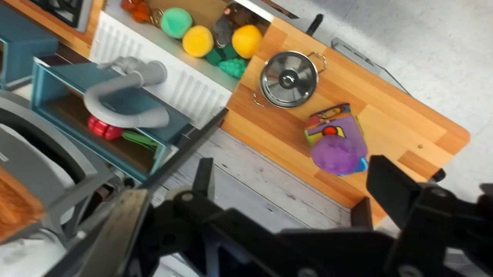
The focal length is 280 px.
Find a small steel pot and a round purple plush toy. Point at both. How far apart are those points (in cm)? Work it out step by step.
Small steel pot: pixel (290, 73), depth ≈ 50.8 cm
Round purple plush toy: pixel (334, 155), depth ≈ 41.6 cm
Gap across the image ≈ 15.1 cm
Depth gap = 50.8 - 41.6 = 9.2 cm
Straight-line distance = sqrt(gap across the image^2 + depth gap^2) = sqrt(15.1^2 + 9.2^2) = 17.7 cm
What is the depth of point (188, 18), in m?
0.627
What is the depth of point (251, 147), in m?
0.616
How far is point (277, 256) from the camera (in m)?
0.074
